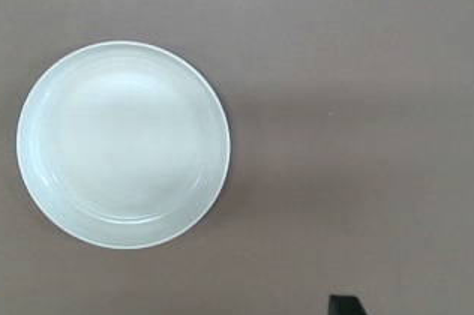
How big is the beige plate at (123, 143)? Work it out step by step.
Physical size ≈ 19.8 cm
Opposite edges: (48, 70), (198, 220)
Apparent size = √((198 - 48)² + (220 - 70)²) = 212 px
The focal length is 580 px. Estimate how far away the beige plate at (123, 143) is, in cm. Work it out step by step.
Depth = focal length × physical size / apparent size = 580 × 19.8 / 212 = 54.2 cm
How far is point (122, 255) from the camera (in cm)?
58.0
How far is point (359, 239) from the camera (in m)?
0.570
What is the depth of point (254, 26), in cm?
54.2
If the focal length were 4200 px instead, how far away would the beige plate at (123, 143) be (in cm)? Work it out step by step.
Depth = focal length × physical size / apparent size = 4200 × 19.8 / 212 = 392.3 cm
